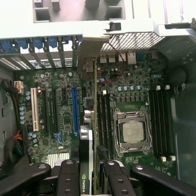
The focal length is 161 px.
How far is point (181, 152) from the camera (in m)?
0.326
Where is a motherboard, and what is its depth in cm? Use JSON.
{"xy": [59, 118], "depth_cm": 33.4}
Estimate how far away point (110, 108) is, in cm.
33.9
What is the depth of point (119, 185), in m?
0.078
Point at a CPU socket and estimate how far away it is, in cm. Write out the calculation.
Pixel: (132, 130)
Endpoints: (130, 112), (134, 151)
Span in pixels = sqrt((134 - 130)^2 + (151 - 112)^2) = 39 px
Real span ≈ 8.2 cm
Distance = focal length * real span / span in pixels = 161 * 8.2 / 39 = 33.9 cm
